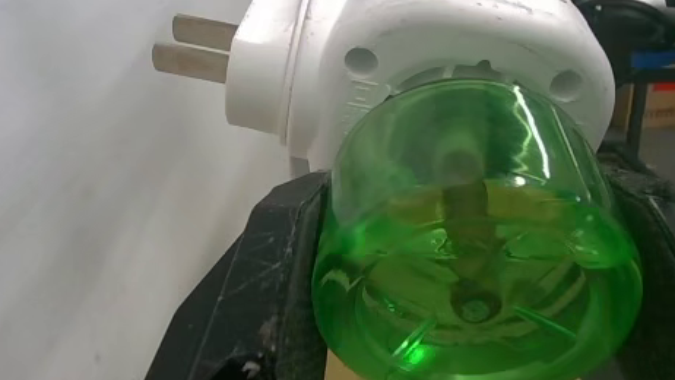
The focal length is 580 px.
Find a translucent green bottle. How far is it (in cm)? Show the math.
Position in the image: (478, 279)
Edges: (320, 241), (630, 241)
Apparent size = 630 - 320 = 310 px
True size ≈ 3.8 cm
Distance from the camera = focal length · true size / apparent size = 580 · 3.8 / 310 = 7.1 cm
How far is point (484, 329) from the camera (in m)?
0.08
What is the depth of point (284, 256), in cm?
6.8
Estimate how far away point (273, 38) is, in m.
0.11
